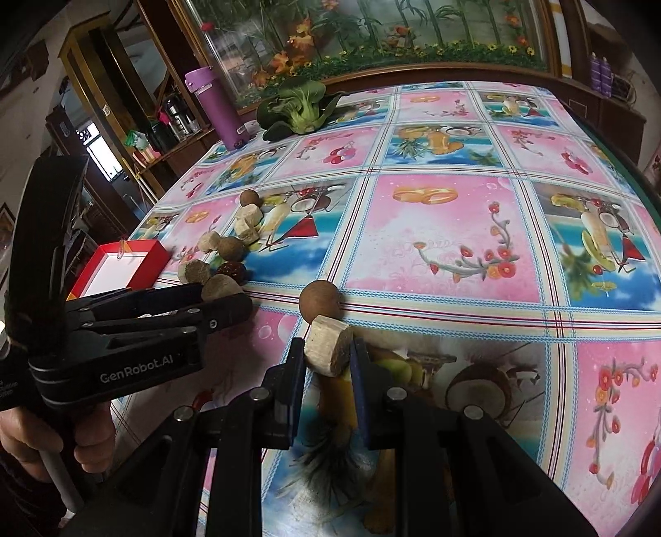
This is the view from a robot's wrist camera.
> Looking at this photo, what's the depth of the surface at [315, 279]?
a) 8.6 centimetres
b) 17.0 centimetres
b
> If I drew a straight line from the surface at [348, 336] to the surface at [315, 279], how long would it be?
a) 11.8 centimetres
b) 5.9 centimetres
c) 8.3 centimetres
b
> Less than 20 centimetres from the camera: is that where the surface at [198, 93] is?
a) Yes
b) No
b
